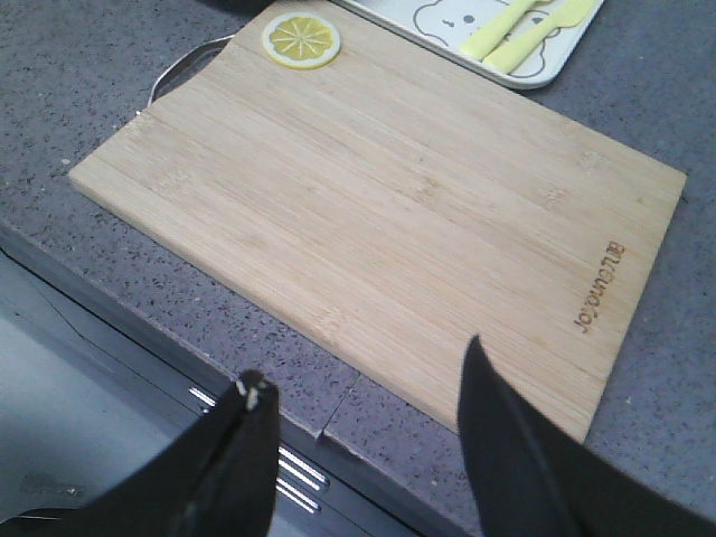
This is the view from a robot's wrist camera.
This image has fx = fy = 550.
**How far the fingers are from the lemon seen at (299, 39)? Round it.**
14 in.

